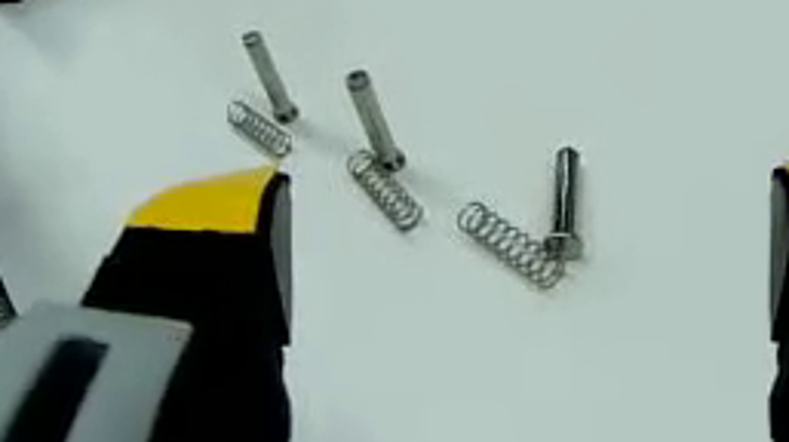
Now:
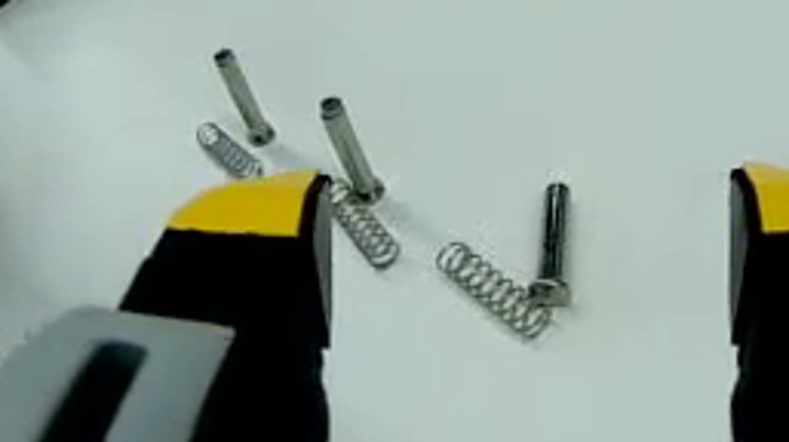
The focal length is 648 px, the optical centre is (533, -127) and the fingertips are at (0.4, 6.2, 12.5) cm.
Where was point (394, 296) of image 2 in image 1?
[416, 256]
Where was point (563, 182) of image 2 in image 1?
[572, 147]
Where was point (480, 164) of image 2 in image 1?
[495, 133]
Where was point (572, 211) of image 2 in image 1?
[582, 173]
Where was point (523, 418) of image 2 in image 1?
[541, 362]
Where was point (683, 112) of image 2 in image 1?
[685, 86]
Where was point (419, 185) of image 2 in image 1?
[437, 153]
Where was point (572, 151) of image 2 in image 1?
[581, 121]
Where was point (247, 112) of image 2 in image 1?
[272, 91]
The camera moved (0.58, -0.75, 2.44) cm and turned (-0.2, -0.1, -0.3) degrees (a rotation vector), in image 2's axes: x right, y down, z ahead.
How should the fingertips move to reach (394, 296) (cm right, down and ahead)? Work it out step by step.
Same point in image 1: (416, 256)
Lens distortion: too large to triangulate
Depth by eye ~ 21.6 cm
Right of the camera ~ -5.6 cm
Down from the camera ~ 17.0 cm
From the fingertips = (right, down, depth) - fingertips = (-5.6, 17.0, 21.6) - (0.4, 6.2, 12.5) = (-6.0, 10.8, 9.1) cm
Between the fingers? no
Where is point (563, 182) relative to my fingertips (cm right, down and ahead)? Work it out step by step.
Same point in image 1: (572, 147)
Lens distortion: too large to triangulate
Depth by eye ~ 25.7 cm
Right of the camera ~ 1.3 cm
Down from the camera ~ 13.4 cm
From the fingertips = (right, down, depth) - fingertips = (1.3, 13.4, 25.7) - (0.4, 6.2, 12.5) = (0.9, 7.2, 13.2) cm
Between the fingers? no
